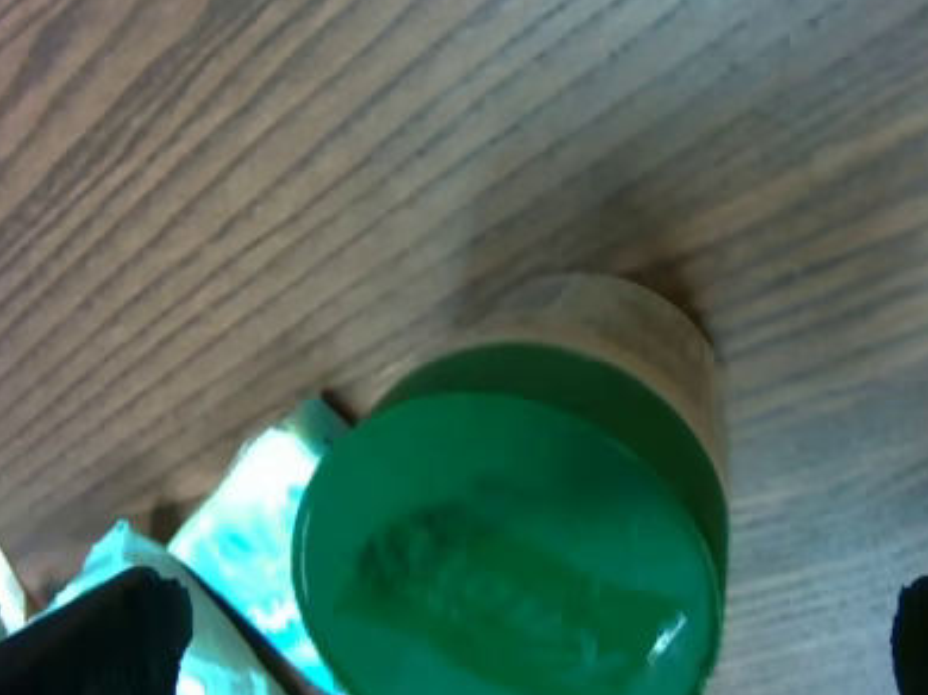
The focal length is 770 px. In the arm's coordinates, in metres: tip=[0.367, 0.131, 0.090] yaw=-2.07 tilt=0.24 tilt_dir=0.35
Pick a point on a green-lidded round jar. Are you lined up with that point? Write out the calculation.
Green-lidded round jar: at (510, 534)
Spot straight below the gripper: (572, 549)
Offset right in the picture ≈ -0.009 m
Offset up in the picture ≈ 0.001 m
Picture right, in the arm's axes = (cos(yaw), sin(yaw)) = (cos(-2.07), sin(-2.07)) = (-0.479, -0.878)
Picture up, in the arm's axes = (-sin(yaw), cos(yaw)) = (0.878, -0.479)
Move = offset right × picture right + offset up × picture up = -0.009 × (-0.479, -0.878) + 0.001 × (0.878, -0.479) = (0.005, 0.007) m
Target = tip + move = (0.367, 0.131) + (0.005, 0.007) = (0.372, 0.138) m
Distance to move = √(0.005² + 0.007²) = 0.009 m
Lined up (within 0.02 m)? 0.009 < 0.02, so yes
